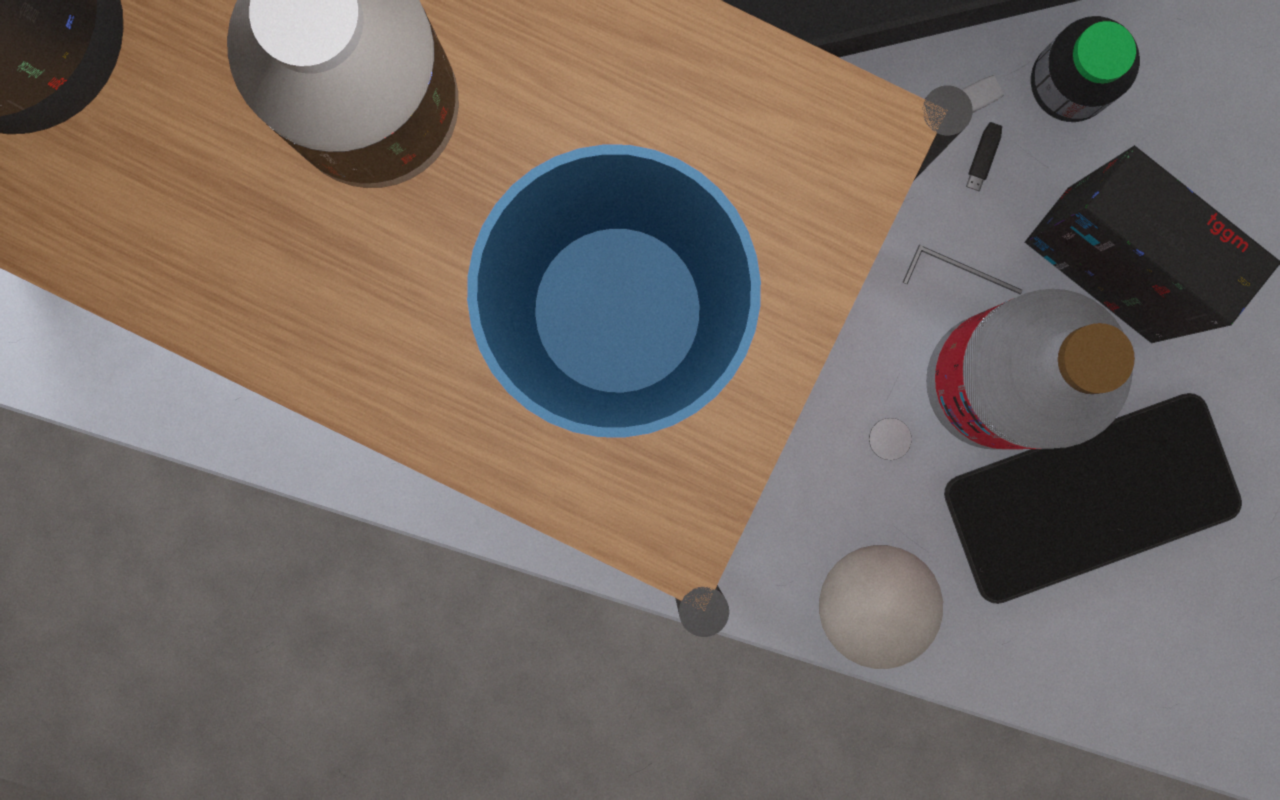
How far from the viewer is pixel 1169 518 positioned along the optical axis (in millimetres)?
1298

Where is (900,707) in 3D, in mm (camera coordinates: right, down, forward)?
(224, 265, 2031)

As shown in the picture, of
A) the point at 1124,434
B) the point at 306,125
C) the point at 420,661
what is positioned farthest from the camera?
the point at 420,661

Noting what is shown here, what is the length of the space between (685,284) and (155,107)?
19.3cm

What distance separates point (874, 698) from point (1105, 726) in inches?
28.88

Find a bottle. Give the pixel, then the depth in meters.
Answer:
(347, 83), 0.677 meters

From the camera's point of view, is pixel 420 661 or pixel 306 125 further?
pixel 420 661

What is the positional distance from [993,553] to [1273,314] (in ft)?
0.673

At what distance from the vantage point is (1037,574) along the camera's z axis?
1298 millimetres

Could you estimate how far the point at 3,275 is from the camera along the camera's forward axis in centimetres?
131.1

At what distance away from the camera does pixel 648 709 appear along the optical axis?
2032mm

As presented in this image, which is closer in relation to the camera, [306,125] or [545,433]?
[306,125]

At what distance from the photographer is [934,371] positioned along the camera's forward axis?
1.274m

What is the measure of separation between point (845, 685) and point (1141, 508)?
76.3 centimetres

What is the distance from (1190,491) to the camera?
1299mm

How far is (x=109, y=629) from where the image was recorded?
6.673ft

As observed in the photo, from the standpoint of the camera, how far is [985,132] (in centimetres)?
130.6

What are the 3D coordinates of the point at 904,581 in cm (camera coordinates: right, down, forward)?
(13.9, 9.6, 124.5)
